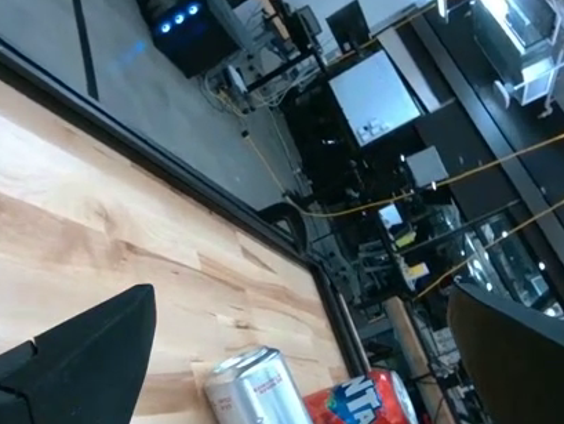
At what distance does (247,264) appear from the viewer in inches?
22.01

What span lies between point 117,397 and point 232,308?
1.279ft

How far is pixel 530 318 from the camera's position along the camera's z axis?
0.279 ft

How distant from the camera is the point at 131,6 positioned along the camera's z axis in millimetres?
2550

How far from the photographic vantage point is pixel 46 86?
311 millimetres

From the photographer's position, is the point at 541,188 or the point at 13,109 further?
the point at 541,188

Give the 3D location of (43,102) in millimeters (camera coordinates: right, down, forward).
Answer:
(-171, -78, 314)

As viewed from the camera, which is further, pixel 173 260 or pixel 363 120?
pixel 363 120

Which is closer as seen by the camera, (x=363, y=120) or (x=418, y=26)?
(x=363, y=120)

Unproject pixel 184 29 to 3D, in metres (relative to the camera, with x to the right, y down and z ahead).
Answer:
(-0.569, -1.051, 2.593)

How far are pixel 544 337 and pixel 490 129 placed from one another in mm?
4014

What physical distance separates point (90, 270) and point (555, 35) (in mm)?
3863

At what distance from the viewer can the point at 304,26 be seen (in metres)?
3.026

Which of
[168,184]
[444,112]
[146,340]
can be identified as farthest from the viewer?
[444,112]

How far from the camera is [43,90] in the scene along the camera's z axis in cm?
31.6

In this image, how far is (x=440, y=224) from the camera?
3229 millimetres

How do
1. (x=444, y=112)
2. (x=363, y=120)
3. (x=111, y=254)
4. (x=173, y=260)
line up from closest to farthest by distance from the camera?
(x=111, y=254) < (x=173, y=260) < (x=363, y=120) < (x=444, y=112)

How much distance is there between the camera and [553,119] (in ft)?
11.966

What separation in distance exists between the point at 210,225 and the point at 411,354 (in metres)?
1.905

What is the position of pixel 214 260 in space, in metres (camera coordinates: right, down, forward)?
(-0.073, 0.052, 0.476)

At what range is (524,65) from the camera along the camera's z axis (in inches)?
135.07

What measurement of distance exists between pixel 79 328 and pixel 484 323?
8.0cm

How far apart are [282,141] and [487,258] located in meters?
1.807
